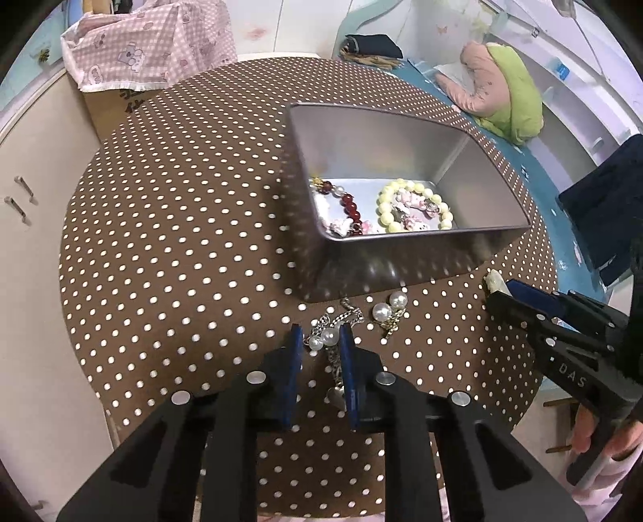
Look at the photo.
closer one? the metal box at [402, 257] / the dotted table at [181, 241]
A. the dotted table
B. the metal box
B. the metal box
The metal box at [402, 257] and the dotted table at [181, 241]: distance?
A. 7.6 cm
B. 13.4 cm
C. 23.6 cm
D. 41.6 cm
B. 13.4 cm
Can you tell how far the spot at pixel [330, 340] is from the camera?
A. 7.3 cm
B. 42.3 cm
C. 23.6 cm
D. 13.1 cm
D. 13.1 cm
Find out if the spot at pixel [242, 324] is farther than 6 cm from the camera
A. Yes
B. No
A. Yes
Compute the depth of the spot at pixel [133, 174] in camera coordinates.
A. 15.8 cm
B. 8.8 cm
A. 15.8 cm
